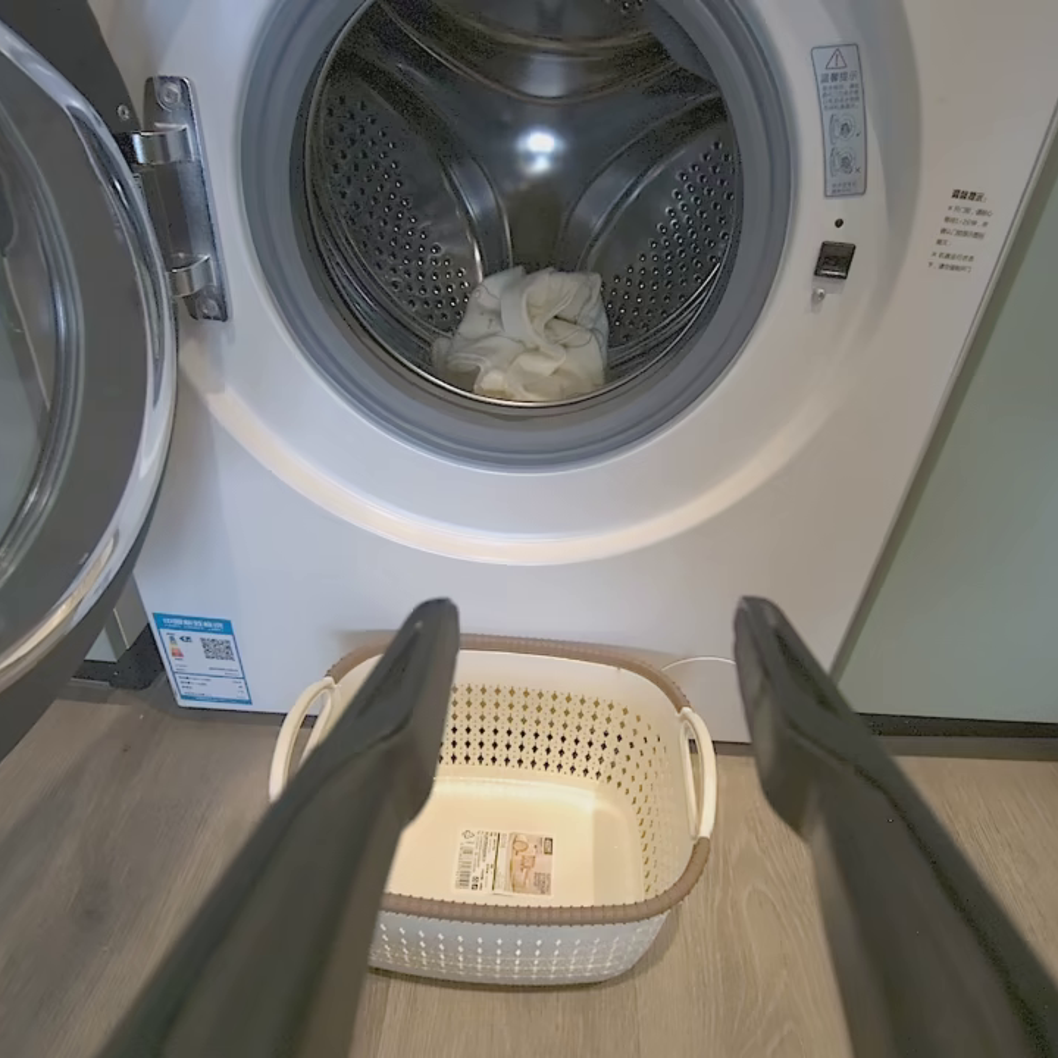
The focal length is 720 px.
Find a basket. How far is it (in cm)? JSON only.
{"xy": [559, 835], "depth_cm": 61.6}
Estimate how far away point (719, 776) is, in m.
0.695
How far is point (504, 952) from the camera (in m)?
0.451
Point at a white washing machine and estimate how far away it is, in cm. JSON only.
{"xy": [760, 156], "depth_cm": 40.8}
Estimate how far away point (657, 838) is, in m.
0.565
